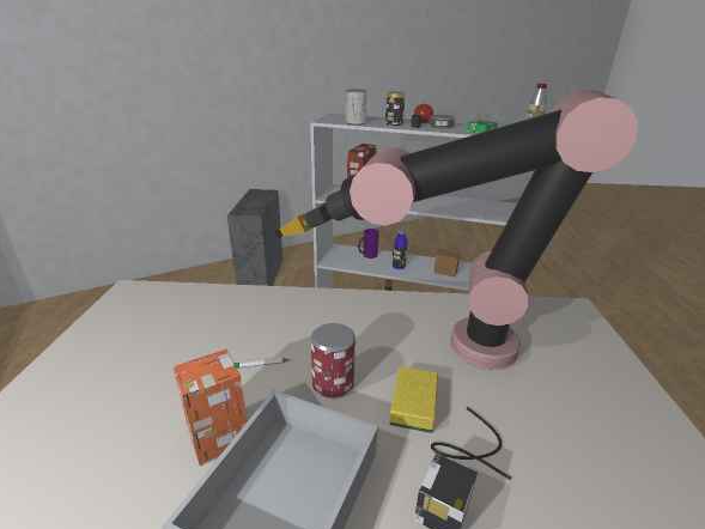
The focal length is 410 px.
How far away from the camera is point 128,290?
1.00 meters

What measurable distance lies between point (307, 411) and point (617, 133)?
0.59 meters

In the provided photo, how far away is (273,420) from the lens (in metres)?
0.65

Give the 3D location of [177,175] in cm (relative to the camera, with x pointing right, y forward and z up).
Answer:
(-109.0, 260.6, 55.7)

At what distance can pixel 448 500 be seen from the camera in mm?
488

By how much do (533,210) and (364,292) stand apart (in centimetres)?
46.8

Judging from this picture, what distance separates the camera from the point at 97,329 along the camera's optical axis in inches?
33.96

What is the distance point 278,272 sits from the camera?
2.87 meters

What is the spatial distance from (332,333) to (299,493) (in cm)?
23.8

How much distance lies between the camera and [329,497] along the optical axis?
0.55m

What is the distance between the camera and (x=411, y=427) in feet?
2.13

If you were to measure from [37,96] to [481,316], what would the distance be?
2.47 meters

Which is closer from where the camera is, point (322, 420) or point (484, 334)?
point (322, 420)

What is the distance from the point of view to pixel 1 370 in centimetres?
198.9

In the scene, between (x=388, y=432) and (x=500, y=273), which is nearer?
(x=388, y=432)

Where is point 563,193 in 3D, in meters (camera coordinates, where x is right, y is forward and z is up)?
(0.320, 0.621, 0.108)

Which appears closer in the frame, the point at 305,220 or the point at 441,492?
the point at 441,492

